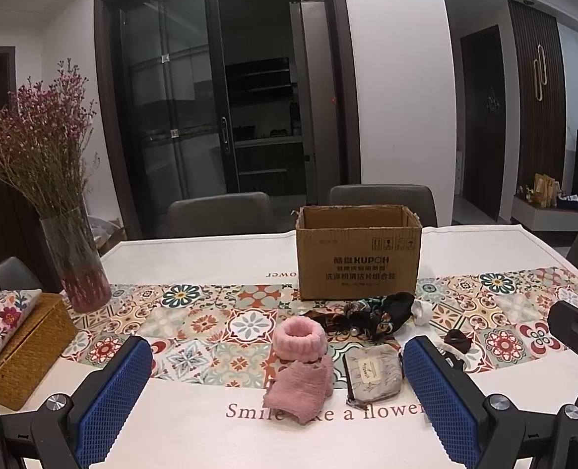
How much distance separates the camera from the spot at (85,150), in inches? Roughly 66.4 inches from the viewpoint.
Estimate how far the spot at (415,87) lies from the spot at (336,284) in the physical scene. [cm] That's roughly 139.5 centimetres.
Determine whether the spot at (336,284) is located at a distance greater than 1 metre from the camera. No
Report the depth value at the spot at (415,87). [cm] I'd say 144.2 centimetres.
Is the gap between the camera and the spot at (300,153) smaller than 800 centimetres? Yes
